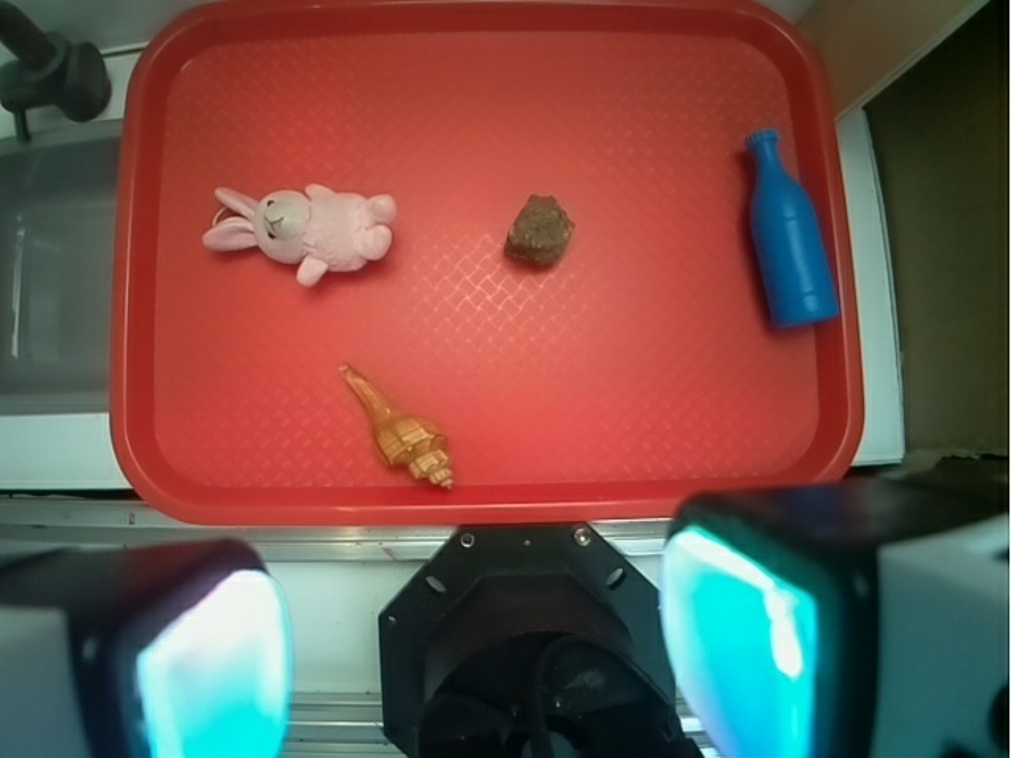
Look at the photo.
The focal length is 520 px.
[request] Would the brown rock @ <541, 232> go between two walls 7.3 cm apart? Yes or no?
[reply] Yes.
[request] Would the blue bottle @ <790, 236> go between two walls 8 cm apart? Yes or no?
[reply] Yes.
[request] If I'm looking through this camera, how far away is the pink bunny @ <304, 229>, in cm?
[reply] 25.5 cm.
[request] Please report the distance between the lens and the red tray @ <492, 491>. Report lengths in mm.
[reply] 277 mm.
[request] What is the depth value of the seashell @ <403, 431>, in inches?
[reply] 10.2 in.
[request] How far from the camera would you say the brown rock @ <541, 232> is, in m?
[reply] 0.260 m.
